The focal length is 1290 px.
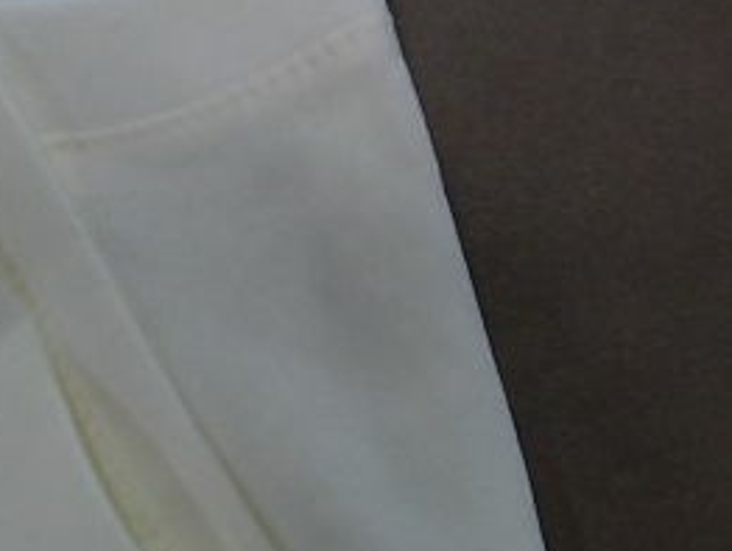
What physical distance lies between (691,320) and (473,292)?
0.091ft

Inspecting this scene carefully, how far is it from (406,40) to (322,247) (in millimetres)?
30

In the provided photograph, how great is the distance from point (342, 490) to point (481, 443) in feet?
0.063

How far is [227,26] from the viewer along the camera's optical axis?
0.177 metres

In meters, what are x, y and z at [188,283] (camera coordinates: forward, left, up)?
(0.175, 0.024, -0.001)

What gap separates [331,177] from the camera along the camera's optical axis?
174 millimetres

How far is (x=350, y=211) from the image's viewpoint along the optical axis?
6.81 inches

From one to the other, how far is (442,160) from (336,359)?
0.099 feet

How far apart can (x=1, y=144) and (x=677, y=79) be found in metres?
0.093

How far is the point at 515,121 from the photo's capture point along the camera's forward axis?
17.2 cm

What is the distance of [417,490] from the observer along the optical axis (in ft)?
0.552

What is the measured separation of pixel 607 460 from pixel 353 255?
0.138 ft

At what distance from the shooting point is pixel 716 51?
0.555ft

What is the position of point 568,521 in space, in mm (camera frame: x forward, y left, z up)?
(166, -26, -31)

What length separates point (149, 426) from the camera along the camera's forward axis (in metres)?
0.174

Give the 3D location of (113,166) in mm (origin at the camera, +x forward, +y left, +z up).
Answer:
(178, 35, 15)

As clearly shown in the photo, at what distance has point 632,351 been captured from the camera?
16.7cm

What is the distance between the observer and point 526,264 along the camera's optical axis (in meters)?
0.170
